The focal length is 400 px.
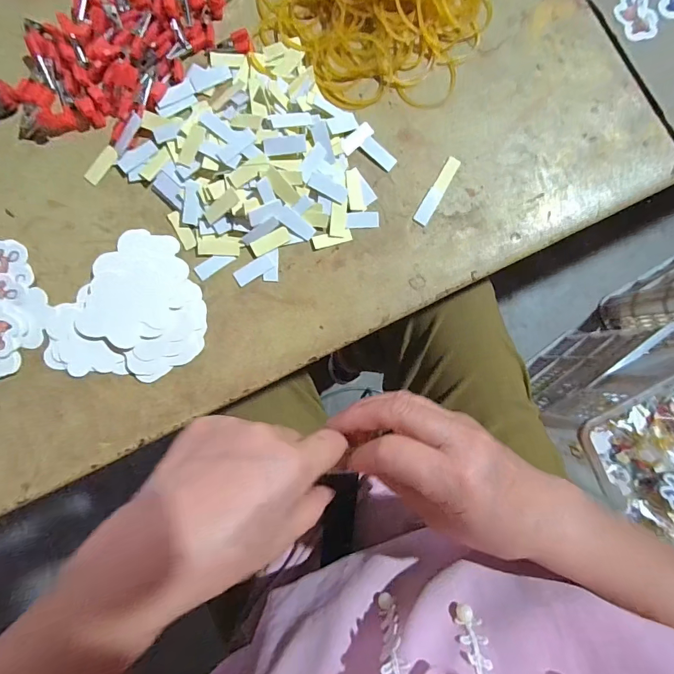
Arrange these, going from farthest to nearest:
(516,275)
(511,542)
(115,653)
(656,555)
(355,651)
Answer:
(516,275) → (656,555) → (355,651) → (511,542) → (115,653)

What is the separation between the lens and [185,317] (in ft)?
0.900

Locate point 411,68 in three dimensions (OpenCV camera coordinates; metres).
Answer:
(0.056, -0.199, 0.290)

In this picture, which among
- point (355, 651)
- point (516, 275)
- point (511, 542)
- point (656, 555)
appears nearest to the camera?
point (511, 542)

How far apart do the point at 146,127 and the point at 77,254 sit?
0.099m

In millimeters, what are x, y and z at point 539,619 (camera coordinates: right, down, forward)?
(121, 168, 236)

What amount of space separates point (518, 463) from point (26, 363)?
32.2 cm

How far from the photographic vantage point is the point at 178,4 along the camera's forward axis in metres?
0.272

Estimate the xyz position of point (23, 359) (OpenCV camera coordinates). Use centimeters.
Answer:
(-20.6, 1.5, 27.1)

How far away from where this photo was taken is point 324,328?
0.283 metres

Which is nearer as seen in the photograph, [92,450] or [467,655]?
[467,655]

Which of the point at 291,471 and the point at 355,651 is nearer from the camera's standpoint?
the point at 291,471

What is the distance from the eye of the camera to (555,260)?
3.355ft

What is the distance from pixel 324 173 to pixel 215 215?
8.0cm

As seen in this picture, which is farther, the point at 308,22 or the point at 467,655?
the point at 308,22

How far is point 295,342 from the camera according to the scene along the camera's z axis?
281 millimetres

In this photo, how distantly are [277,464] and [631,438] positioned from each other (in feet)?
2.405

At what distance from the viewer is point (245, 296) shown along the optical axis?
0.920 feet

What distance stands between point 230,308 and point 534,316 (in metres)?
0.972

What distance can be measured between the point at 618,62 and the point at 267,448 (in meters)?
0.381

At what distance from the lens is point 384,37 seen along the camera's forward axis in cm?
28.2

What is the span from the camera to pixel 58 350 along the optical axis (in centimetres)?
27.3

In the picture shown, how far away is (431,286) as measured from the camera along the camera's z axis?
287mm
